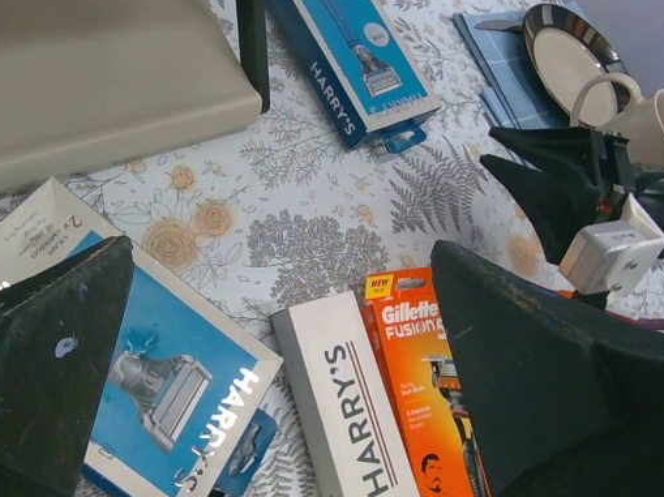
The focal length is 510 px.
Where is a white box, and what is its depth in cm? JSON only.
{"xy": [352, 435], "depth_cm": 33.3}
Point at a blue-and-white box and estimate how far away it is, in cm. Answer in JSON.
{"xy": [364, 73], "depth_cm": 47.6}
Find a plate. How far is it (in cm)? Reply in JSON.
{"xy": [570, 52], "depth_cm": 72.1}
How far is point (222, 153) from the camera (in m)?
0.415
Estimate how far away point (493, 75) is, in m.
0.620
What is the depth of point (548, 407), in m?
0.084
